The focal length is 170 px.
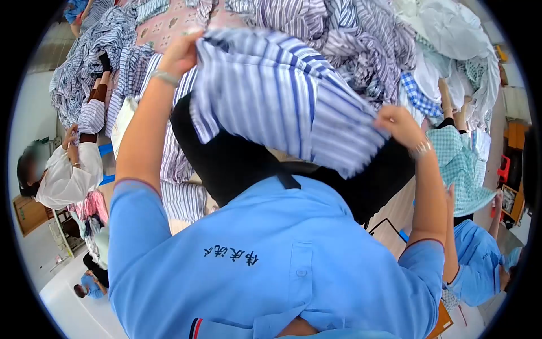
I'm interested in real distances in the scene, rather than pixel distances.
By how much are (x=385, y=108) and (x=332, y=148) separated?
14.4 centimetres

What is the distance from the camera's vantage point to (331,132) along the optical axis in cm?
31.5

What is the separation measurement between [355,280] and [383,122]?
11.50 inches

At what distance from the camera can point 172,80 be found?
10.07 inches

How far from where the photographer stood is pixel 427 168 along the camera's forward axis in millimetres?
221

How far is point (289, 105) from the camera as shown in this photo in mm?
281

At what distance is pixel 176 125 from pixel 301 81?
0.28 metres

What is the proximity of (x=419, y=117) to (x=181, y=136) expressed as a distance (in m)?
1.00

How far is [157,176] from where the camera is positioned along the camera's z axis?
25.1 centimetres

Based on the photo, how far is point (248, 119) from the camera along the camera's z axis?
0.983 feet

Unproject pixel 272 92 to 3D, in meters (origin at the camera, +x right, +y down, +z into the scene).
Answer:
(-0.002, -0.129, 0.270)

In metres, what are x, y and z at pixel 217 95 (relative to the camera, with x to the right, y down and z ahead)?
(-0.100, -0.132, 0.279)

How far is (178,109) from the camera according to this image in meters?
0.33

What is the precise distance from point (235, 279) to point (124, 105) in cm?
101.8

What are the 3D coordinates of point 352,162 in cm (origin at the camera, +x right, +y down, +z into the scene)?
(17.1, -1.5, 34.6)

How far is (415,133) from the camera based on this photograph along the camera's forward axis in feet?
0.77

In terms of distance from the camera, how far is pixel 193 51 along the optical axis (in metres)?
0.28
